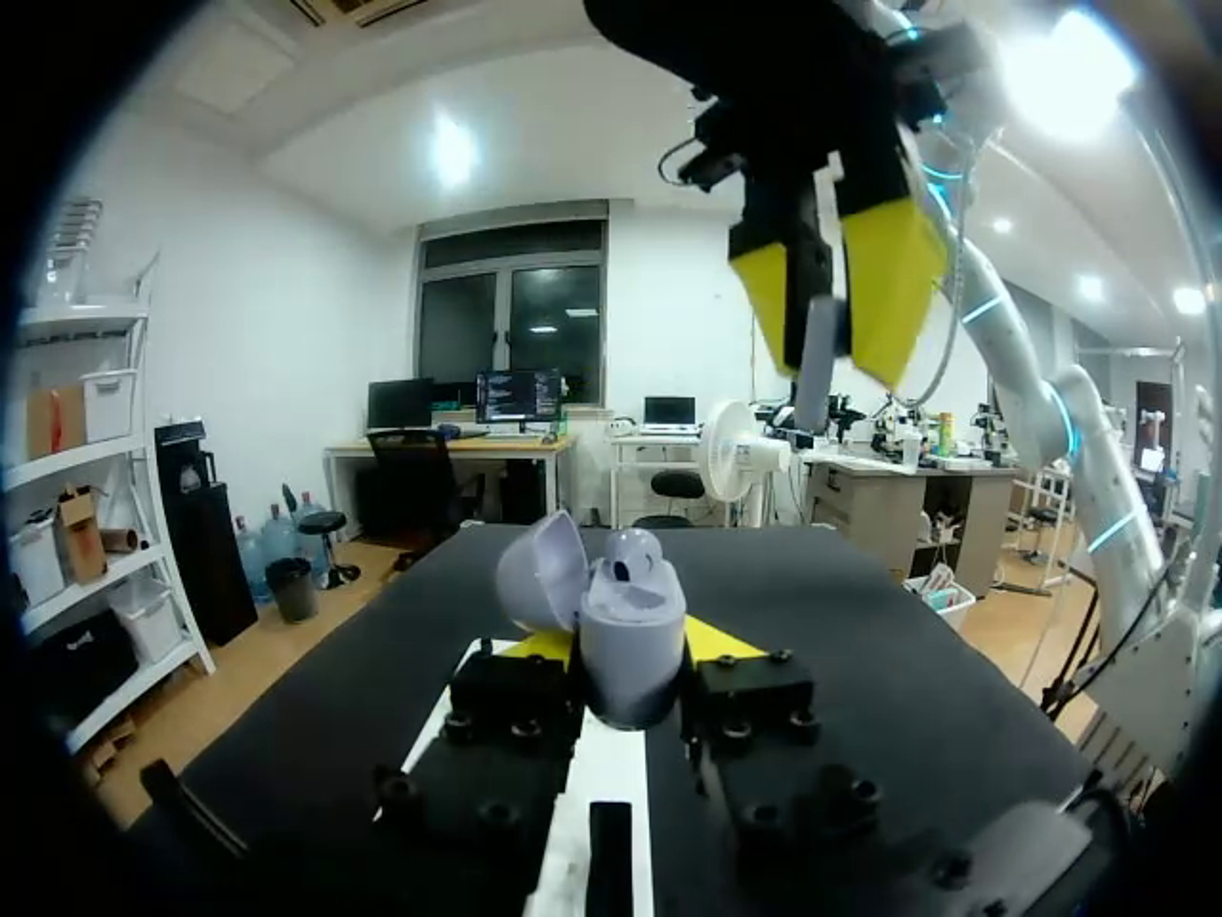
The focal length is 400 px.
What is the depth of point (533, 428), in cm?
261.1
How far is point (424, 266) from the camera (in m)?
2.882
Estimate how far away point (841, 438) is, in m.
1.794
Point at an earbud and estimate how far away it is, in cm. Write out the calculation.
Pixel: (634, 549)
Edge pixels: (606, 555), (661, 555)
Apparent size = 661 - 606 = 55 px
Actual size ≈ 1.5 cm
Depth = focal length × actual size / apparent size = 400 × 1.5 / 55 = 10.9 cm
